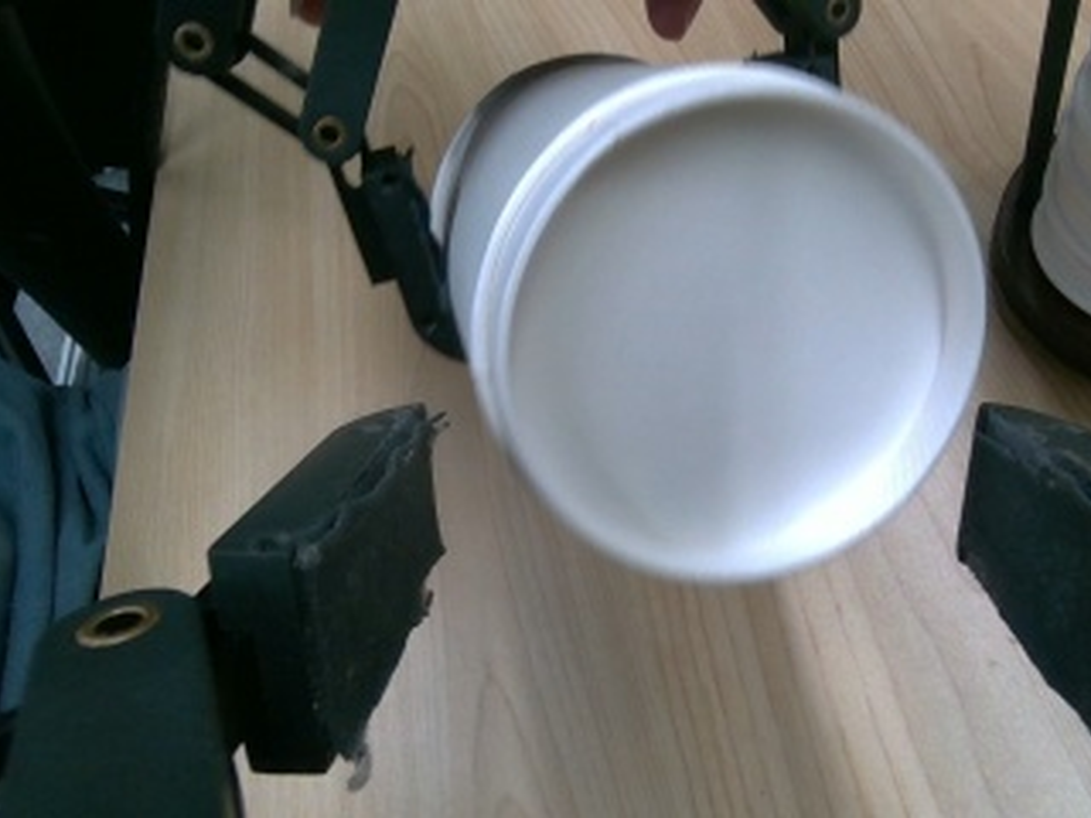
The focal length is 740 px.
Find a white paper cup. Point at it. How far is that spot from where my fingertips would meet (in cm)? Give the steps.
Where the fingertips would meet: pixel (697, 451), depth ≈ 11.2 cm
White paper cup: pixel (717, 291), depth ≈ 10.2 cm
Forward = object depth − fingertip depth = 10.2 − 11.2 = -1.0 cm
Right of the fingertips ≈ 0.2 cm
Down from the fingertips ≈ -2.3 cm
Total distance = √(forward² + right² + down²) = √((-1.0)² + 0.2² + (-2.3)²) = 2.5 cm
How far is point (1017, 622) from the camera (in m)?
0.086
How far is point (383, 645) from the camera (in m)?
0.077
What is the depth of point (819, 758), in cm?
17.4
